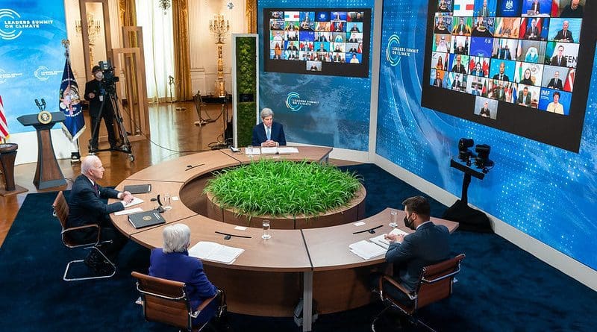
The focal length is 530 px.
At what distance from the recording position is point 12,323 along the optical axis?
4.66m

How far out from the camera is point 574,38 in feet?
17.8

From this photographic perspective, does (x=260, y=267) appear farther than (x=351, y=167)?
No

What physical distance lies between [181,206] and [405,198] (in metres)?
3.83

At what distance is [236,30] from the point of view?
16.0m

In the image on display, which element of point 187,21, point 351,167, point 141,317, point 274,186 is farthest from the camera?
point 187,21

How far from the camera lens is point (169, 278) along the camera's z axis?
12.4 feet

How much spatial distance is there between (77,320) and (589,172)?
5155 mm

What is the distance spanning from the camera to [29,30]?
902 centimetres

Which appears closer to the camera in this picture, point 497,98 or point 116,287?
point 116,287

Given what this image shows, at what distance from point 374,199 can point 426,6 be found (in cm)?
295

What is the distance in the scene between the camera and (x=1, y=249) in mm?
6148

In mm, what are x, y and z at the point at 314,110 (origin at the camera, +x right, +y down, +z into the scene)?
(303, -1057, 9984)

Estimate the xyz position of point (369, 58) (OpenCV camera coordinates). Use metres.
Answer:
(1.23, -1.87, 9.22)

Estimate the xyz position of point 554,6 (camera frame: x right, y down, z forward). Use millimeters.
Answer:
(2730, -1706, 5648)

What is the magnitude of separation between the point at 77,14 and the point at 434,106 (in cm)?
1003

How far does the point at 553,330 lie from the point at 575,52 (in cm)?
279

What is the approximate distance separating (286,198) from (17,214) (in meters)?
4.09

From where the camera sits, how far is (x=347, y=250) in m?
4.43

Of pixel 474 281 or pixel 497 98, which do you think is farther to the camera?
pixel 497 98

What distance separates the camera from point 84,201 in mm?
5254

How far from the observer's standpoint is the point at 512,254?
621 centimetres

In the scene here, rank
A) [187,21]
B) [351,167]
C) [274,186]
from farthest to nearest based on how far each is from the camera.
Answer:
[187,21], [351,167], [274,186]
